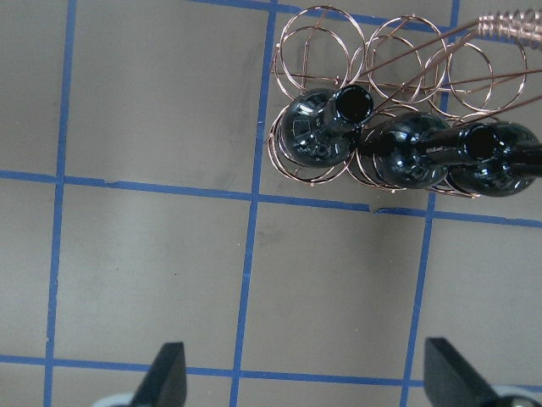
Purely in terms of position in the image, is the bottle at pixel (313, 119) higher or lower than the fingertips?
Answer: Higher.
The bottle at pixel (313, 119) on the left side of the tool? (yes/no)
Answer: No.
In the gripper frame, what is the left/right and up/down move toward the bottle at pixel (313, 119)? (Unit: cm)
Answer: Right 2.2 cm; up 11.4 cm.
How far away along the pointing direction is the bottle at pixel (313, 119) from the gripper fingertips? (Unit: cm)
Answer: 18.2 cm.
